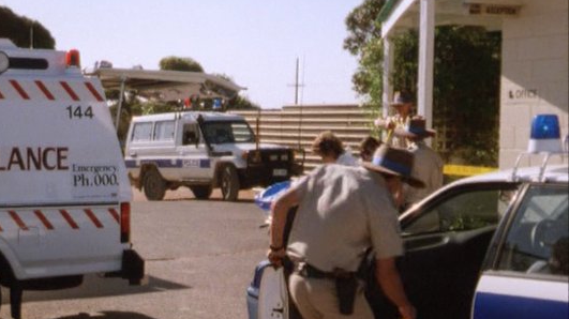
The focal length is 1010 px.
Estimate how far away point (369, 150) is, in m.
8.281
